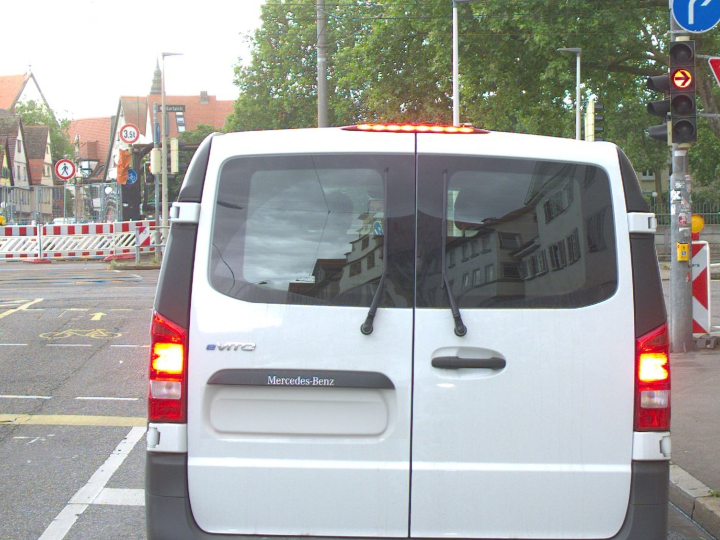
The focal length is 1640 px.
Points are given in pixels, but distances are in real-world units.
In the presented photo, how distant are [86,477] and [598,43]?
3472cm

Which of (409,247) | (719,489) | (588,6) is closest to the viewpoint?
(409,247)

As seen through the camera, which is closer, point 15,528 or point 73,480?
point 15,528

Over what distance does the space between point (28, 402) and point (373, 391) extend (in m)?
8.31

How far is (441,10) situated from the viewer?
49.0m

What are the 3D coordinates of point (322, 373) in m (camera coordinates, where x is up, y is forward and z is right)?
(-0.34, 5.46, -0.12)

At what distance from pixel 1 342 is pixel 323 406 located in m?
13.5

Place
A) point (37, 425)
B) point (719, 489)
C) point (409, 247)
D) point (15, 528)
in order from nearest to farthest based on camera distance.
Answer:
point (409, 247), point (15, 528), point (719, 489), point (37, 425)

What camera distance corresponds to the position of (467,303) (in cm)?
541

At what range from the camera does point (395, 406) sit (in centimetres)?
548

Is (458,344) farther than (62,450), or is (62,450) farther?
(62,450)

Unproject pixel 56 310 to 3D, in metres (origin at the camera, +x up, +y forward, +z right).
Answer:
(-0.58, 23.70, -4.36)

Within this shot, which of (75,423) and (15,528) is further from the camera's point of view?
(75,423)

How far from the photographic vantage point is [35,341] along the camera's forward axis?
60.6ft

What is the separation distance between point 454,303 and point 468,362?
20 cm

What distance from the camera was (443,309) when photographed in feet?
17.8

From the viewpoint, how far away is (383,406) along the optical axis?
5487 millimetres

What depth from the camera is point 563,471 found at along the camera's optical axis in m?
5.47

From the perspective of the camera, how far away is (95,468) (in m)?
10.2

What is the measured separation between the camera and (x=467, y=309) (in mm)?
5430

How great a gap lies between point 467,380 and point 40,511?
4.08 metres

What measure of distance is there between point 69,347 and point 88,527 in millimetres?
9895

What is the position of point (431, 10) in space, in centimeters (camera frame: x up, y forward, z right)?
(778, 4952, 215)
